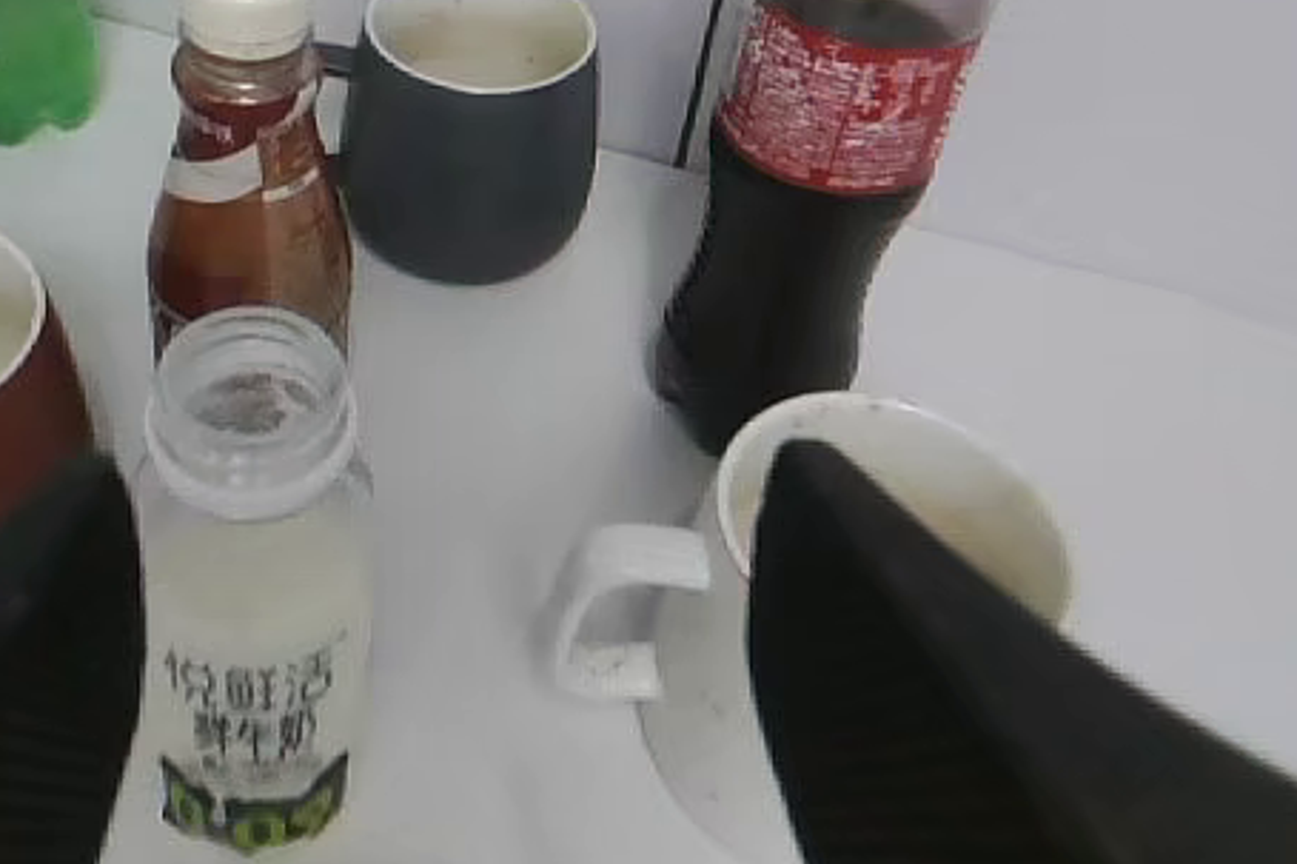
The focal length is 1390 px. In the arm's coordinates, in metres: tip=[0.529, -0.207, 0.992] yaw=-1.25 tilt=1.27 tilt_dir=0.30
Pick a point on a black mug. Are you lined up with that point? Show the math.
Black mug: pixel (468, 158)
Spot straight below the gripper: below the picture
Error right in the picture ≈ 0.018 m
Error up in the picture ≈ 0.274 m
Picture right, in the arm's axes = (cos(yaw), sin(yaw)) = (cos(-1.25), sin(-1.25)) = (0.315, -0.949)
Picture up, in the arm's axes = (-sin(yaw), cos(yaw)) = (0.949, 0.315)
Move = error right × picture right + error up × picture up = 0.018 × (0.315, -0.949) + 0.274 × (0.949, 0.315) = (0.266, 0.069) m
Target = tip + move = (0.529, -0.207) + (0.266, 0.069) = (0.795, -0.138) m
Distance to move = √(0.266² + 0.069²) = 0.275 m
Lined up (within 0.02 m)? 0.275 ≥ 0.02, so no
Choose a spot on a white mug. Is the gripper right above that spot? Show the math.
White mug: pixel (688, 677)
Spot straight below the gripper: below the picture
Error right in the picture ≈ 0.067 m
Error up in the picture ≈ 0.107 m
Picture right, in the arm's axes = (cos(yaw), sin(yaw)) = (cos(-1.25), sin(-1.25)) = (0.315, -0.949)
Picture up, in the arm's axes = (-sin(yaw), cos(yaw)) = (0.949, 0.315)
Move = error right × picture right + error up × picture up = 0.067 × (0.315, -0.949) + 0.107 × (0.949, 0.315) = (0.123, -0.030) m
Target = tip + move = (0.529, -0.207) + (0.123, -0.030) = (0.652, -0.237) m
Distance to move = √(0.123² + (-0.030)²) = 0.127 m
Lined up (within 0.02 m)? 0.127 ≥ 0.02, so no
